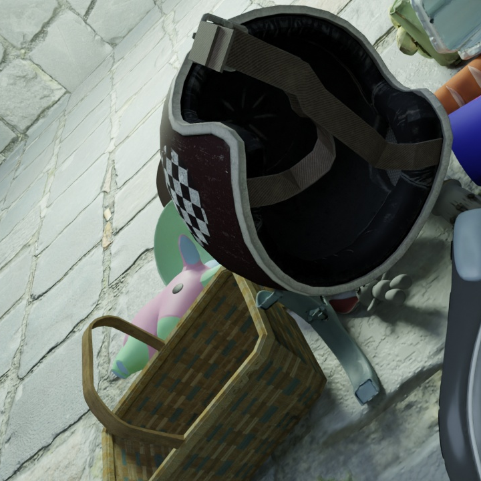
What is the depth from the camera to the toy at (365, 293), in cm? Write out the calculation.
Edge pixels: (330, 303), (412, 282)
Physical size across the line of sight ≈ 8.7 cm
Size in pixels = √((412 − 330)² + (303 − 282)²) = 85 px
Focal length ≈ 610 px
Depth = focal length × physical size ÷ size in pixels = 610 × 8.7 ÷ 85 = 62.4 cm
